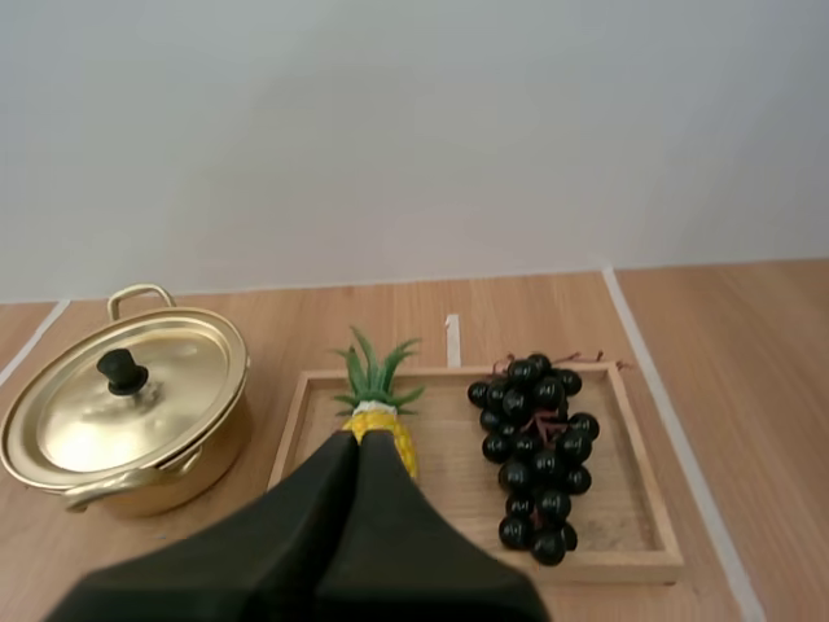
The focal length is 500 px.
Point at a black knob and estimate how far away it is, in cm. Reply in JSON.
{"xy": [127, 376], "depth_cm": 35.3}
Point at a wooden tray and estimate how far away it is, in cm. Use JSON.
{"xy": [628, 544], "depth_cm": 31.3}
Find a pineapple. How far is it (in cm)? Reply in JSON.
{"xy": [376, 407], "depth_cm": 34.9}
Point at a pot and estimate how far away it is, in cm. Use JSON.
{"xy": [134, 421], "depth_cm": 34.0}
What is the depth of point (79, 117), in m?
0.433
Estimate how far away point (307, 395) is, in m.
0.420
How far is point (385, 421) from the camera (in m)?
0.334
